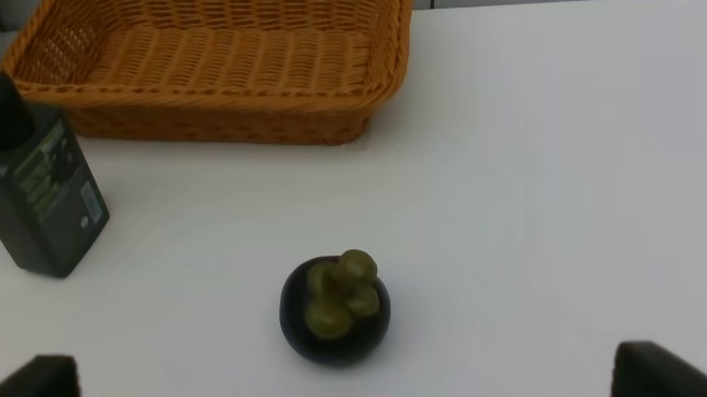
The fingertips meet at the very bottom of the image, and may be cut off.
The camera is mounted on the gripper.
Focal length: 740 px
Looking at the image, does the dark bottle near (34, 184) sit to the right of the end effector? no
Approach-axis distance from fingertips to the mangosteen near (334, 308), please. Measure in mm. 251 mm
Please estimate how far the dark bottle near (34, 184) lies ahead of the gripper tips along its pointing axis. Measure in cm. 31.3 cm
